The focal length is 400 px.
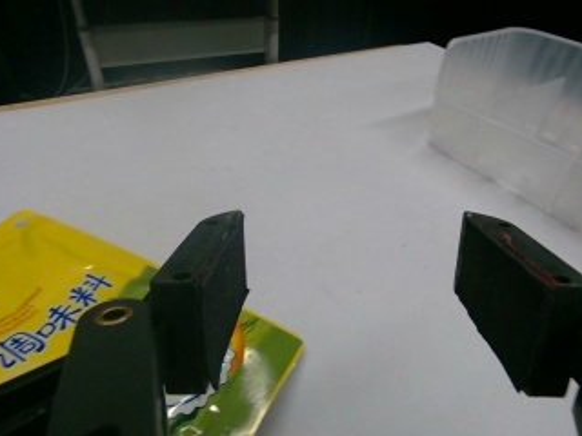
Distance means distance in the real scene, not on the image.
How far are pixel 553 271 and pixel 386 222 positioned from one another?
0.722ft

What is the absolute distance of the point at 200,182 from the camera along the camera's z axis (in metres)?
0.31

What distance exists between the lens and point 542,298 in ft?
0.22

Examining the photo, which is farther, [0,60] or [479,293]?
[0,60]

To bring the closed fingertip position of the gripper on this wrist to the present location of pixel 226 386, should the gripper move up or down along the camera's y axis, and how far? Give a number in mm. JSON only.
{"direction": "down", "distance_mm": 67}

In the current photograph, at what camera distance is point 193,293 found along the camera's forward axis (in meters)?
0.07

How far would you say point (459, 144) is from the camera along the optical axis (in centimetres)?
34.6

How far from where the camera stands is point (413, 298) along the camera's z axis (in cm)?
23.5

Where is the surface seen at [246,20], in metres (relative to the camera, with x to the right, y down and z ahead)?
(-0.185, -0.826, 1.662)

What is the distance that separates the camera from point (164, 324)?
7.1 cm

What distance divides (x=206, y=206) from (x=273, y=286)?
0.291 ft

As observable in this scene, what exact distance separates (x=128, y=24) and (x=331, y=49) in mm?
819

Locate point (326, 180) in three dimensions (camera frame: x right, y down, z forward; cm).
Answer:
(3.0, -3.1, 32.4)

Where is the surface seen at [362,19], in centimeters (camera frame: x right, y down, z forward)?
(28.6, -79.0, 154.6)

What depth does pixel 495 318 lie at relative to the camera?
0.08 m

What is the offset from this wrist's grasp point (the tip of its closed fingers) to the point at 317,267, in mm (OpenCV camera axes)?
(0, 24, 139)

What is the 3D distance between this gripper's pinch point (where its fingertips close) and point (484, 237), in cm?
3.8

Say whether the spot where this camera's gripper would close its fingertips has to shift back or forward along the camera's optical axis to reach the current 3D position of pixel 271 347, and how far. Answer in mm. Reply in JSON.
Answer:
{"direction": "forward", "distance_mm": 82}

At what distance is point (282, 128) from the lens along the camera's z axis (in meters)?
0.39

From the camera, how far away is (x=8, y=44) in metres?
1.40

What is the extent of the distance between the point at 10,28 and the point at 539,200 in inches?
68.14

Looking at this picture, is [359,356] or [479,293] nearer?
[479,293]

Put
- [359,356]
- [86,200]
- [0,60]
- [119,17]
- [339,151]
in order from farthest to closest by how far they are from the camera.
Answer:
[119,17] → [0,60] → [339,151] → [86,200] → [359,356]

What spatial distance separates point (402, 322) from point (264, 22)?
1.73m

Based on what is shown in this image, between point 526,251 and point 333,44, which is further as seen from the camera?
point 333,44

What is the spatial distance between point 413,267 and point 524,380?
0.609ft

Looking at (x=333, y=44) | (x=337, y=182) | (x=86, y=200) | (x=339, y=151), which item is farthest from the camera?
(x=333, y=44)
